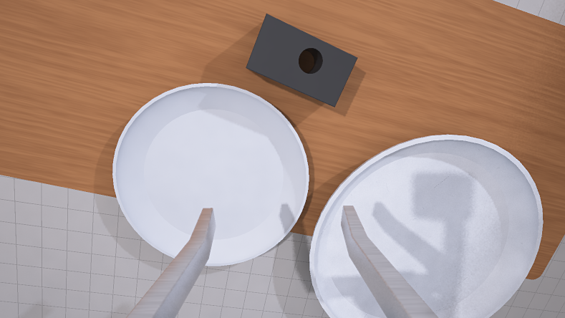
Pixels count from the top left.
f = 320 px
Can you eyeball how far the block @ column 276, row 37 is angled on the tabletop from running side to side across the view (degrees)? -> 23
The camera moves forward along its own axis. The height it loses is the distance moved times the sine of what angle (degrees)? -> 74
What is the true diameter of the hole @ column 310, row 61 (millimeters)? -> 16
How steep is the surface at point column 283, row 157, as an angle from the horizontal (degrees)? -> 22
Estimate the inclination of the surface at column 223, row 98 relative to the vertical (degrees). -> 63
